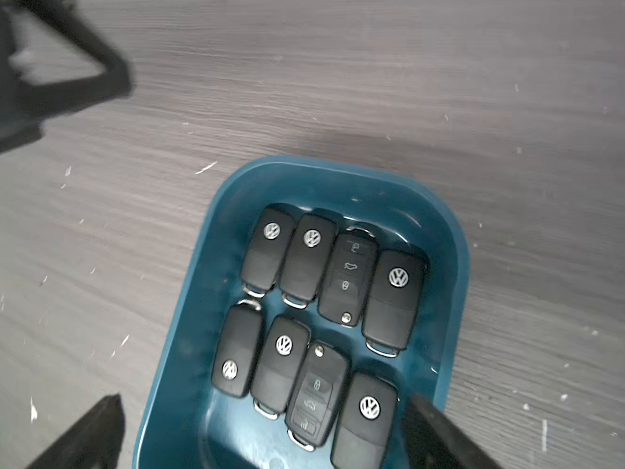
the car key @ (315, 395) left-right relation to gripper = Right.
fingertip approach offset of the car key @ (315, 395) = 0.087 m.
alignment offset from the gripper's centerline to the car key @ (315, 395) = 0.028 m to the right, 0.107 m down.
